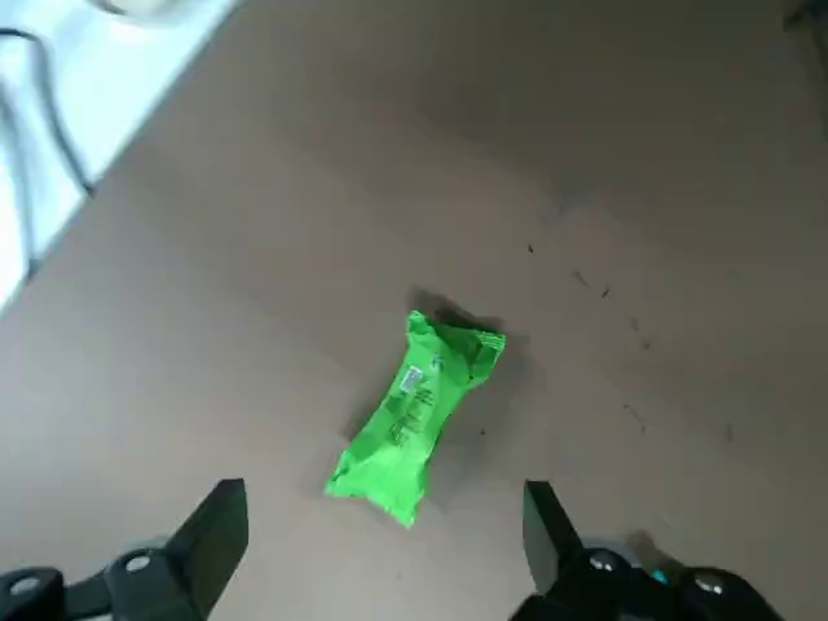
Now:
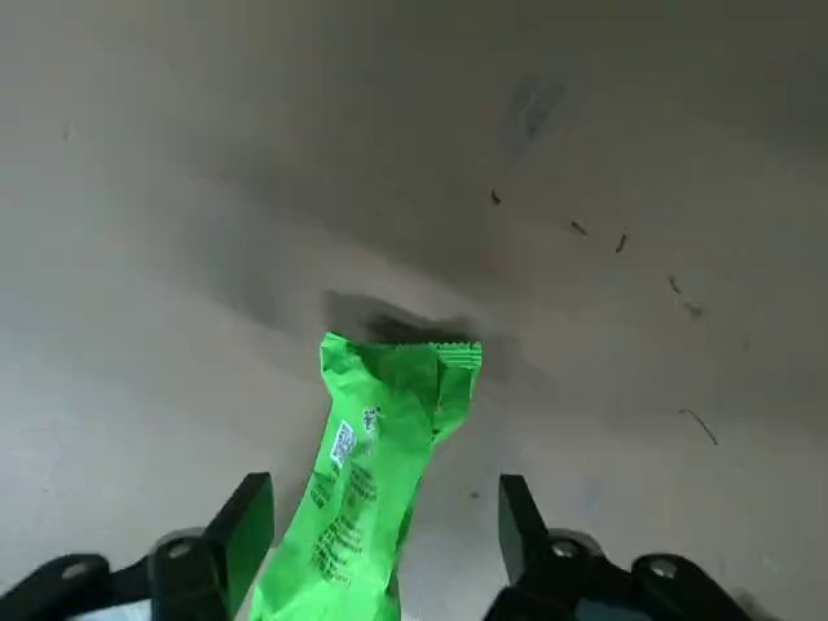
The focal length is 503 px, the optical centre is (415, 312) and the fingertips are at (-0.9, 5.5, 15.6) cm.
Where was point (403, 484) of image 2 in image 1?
[448, 402]
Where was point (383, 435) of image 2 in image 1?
[442, 371]
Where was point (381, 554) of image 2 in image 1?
[428, 438]
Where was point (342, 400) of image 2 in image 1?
[418, 348]
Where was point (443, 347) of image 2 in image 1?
[481, 333]
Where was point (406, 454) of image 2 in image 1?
[454, 385]
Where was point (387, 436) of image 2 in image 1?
[444, 372]
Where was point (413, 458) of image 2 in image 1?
[457, 388]
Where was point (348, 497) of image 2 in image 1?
[413, 404]
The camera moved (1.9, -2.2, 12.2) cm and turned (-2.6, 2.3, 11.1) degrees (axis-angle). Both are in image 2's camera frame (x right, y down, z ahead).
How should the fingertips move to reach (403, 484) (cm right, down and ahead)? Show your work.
Match in image 1: (448, 402)
Lens distortion: small
Without the rotation = (448, 402) rotated by (2.6, -2.3, -11.1) degrees = (442, 373)
Disparity in y = 373 − 484 = -111 px
Pixels from centre = 373 − 312 = 61 px
Depth = (focal length × move down − pixels from centre × move ahead) / disparity = (503 × (-2.2) − 61 × 12.2) / (-111) = (-1106.6 − 744.2) / (-111) = -1850.8 / (-111) = 16.7 cm
Right of the camera = (x − centre x) × depth / focal length = (403 − 415) × 16.7 / 503 = -0.4 cm
Down from the camera = (y − centre y) × depth / focal length = (484 − 312) × 16.7 / 503 = 5.7 cm
Offset = (right, down, depth) − fingertips = (-0.4, 5.7, 16.7) − (-0.9, 5.5, 15.6) = (0.5, 0.2, 1.1) cm
Would closing now pinch that exact spot? maybe
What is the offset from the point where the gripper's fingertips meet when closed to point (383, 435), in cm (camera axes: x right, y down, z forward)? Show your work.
Match in image 1: (442, 371)
Lens distortion: small
Without the rotation = (442, 371) rotated by (2.6, -2.3, -11.1) degrees = (430, 344)
Disparity in y = 344 − 435 = -91 px
Pixels from centre = 344 − 312 = 32 px
Depth = (focal length × move down − pixels from centre × move ahead) / disparity = (503 × (-2.2) − 32 × 12.2) / (-91) = (-1106.6 − 390.4) / (-91) = -1497 / (-91) = 16.5 cm
Right of the camera = (x − centre x) × depth / focal length = (383 − 415) × 16.5 / 503 = -1.0 cm
Down from the camera = (y − centre y) × depth / focal length = (435 − 312) × 16.5 / 503 = 4.0 cm
Offset = (right, down, depth) − fingertips = (-1.0, 4.0, 16.5) − (-0.9, 5.5, 15.6) = (-0.1, -1.5, 0.9) cm
Would closing now pinch that exact spot? maybe
